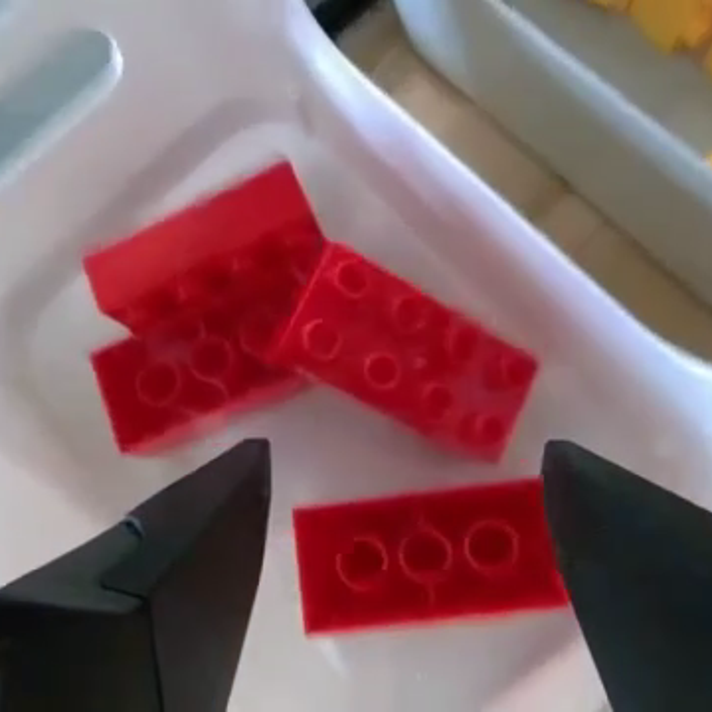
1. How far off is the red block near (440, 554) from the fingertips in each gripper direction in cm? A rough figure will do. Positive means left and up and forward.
-1, -4, 3
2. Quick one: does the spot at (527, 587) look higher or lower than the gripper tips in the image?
lower
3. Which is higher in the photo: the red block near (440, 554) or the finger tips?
the finger tips
